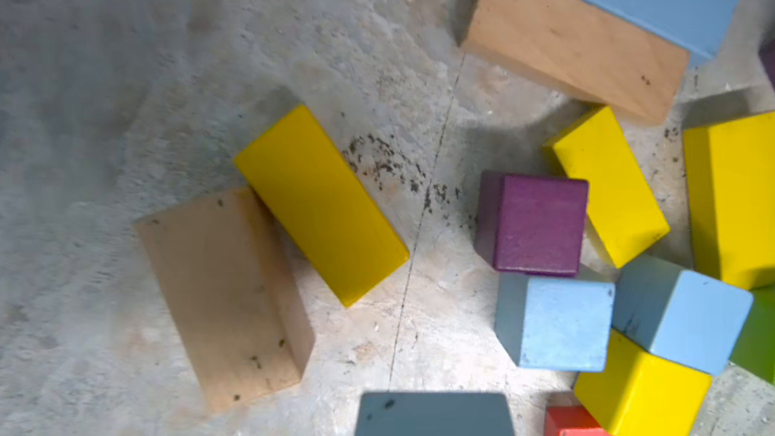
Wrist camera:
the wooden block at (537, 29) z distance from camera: 14.3 centimetres
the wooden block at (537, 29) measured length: 7.5 centimetres
